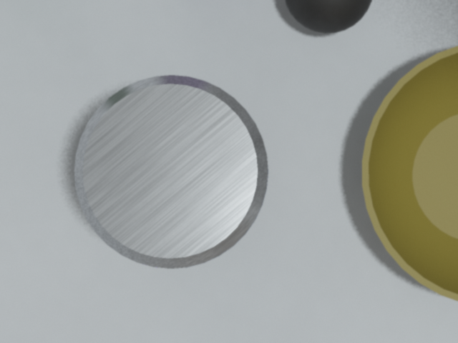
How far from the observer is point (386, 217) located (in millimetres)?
448

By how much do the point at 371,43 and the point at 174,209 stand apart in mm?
164

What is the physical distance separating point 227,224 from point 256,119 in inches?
4.80

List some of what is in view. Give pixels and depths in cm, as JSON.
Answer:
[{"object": "can", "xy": [171, 171], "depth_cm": 36.6}]

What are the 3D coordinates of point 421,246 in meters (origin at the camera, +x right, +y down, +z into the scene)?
(0.090, 0.035, 0.457)

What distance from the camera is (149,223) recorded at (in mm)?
365

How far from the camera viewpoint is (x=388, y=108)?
442mm

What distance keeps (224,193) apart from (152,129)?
0.036 m

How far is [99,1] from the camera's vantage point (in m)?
0.481

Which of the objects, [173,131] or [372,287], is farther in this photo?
[372,287]

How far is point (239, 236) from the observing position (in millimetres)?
367

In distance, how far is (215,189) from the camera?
0.365 metres

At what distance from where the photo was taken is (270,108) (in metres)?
0.477

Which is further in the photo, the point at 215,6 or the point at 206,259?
the point at 215,6

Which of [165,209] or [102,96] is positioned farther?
[102,96]

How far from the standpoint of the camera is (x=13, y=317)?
0.474 m

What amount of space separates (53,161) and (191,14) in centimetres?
10.0

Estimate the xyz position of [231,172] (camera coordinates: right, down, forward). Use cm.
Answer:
(0.1, 0.0, 36.5)
